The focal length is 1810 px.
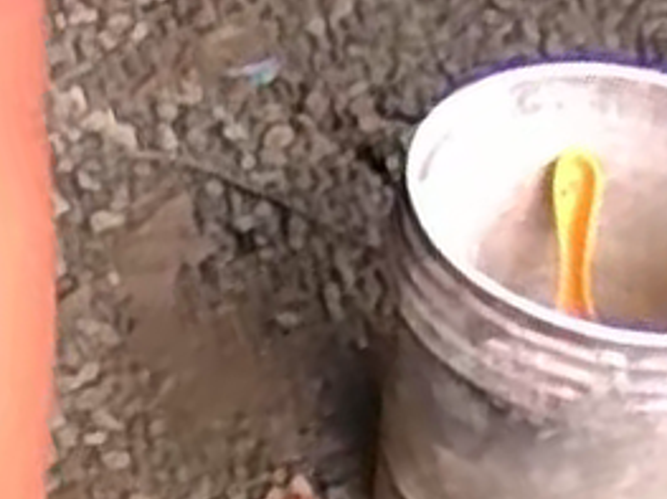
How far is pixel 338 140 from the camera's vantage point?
174.1 centimetres

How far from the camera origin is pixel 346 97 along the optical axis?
5.930ft

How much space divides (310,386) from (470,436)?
29.0 centimetres

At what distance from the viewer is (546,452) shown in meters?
1.198

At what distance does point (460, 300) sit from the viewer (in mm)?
1169

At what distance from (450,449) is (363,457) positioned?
0.214 meters

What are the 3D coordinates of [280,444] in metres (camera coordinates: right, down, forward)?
(-0.042, 0.157, 1.454)

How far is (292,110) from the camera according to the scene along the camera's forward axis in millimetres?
1774

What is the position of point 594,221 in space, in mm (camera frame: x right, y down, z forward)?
(192, -20, 1382)

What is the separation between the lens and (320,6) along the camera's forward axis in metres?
1.914

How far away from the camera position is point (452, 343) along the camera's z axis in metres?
1.185

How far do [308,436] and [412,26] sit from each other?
1.919ft

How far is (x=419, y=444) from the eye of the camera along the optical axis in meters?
1.279

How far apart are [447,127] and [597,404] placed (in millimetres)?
260

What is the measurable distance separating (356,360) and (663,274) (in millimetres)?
260

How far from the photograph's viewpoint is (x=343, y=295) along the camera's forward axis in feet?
5.191

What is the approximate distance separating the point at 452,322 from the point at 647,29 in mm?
842

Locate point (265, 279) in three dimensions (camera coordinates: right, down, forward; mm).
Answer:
(-60, 27, 1596)
